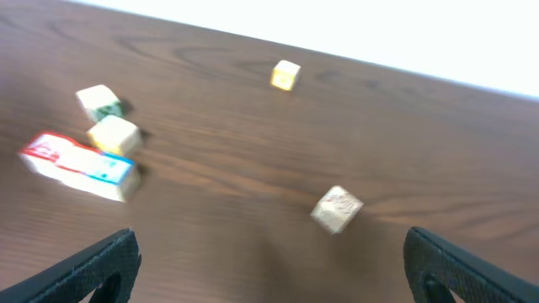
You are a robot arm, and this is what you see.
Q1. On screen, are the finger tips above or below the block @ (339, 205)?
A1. below

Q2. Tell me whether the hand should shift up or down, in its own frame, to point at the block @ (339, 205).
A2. down

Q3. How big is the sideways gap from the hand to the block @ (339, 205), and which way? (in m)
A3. 0.069 right

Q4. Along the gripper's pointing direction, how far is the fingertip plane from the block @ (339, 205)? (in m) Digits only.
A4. 0.146

